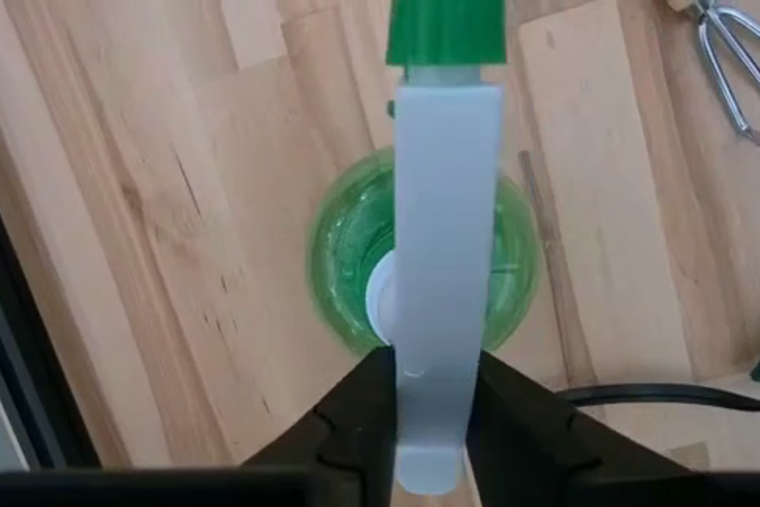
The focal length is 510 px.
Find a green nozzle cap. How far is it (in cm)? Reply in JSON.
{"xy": [448, 32], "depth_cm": 6.5}
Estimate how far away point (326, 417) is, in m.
0.074
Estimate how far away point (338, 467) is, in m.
0.060
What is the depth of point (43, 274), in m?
0.243
